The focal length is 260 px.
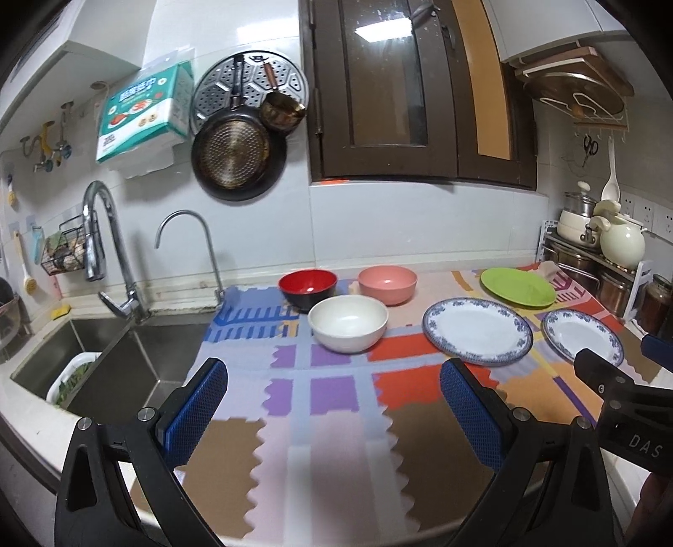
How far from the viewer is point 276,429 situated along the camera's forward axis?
270 mm

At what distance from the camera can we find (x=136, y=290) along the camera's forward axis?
526mm

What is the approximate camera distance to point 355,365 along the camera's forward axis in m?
0.373

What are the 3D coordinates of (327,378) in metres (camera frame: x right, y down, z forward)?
(-0.009, 0.130, 0.352)

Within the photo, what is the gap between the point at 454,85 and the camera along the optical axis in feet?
1.632

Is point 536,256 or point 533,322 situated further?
point 536,256

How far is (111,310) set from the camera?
1.484 feet

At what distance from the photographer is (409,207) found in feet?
1.922

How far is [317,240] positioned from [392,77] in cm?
47.0

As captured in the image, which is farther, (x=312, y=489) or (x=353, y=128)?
(x=353, y=128)

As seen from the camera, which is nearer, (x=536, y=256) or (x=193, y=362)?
(x=193, y=362)

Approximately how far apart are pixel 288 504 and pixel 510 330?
17.49 inches

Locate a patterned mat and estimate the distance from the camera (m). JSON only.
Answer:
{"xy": [328, 420], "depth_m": 0.282}

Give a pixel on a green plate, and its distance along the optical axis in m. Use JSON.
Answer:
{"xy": [517, 287], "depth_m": 0.542}

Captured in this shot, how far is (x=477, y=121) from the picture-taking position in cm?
55.4

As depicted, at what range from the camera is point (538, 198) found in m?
0.583

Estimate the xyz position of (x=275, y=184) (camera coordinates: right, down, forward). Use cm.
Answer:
(-13.1, -23.0, 54.2)

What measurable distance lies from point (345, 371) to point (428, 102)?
0.591 meters

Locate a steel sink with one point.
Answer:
(109,358)

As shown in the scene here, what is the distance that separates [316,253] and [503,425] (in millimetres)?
581

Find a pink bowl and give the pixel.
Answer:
(387, 283)

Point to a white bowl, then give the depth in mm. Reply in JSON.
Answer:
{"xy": [348, 322], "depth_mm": 453}
